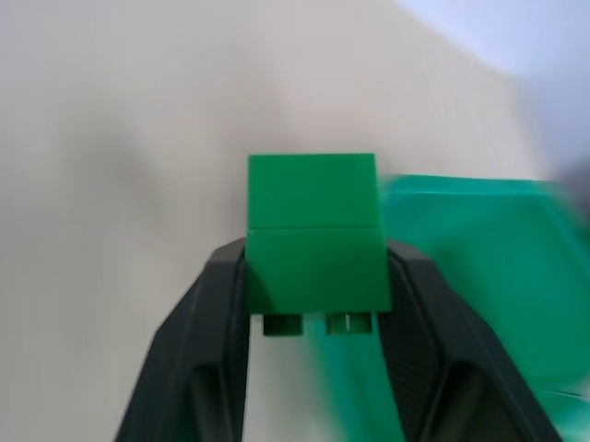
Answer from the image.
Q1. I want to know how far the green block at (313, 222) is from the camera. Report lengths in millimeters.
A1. About 82 millimeters

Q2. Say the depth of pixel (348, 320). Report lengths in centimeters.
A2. About 7.9 centimeters

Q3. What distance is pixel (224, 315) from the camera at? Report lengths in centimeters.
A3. About 6.3 centimeters

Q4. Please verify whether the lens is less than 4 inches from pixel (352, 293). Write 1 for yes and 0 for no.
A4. 1

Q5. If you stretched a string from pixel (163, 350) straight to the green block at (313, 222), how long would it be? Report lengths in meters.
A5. About 0.040 meters

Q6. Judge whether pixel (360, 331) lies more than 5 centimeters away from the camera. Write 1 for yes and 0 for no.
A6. 1

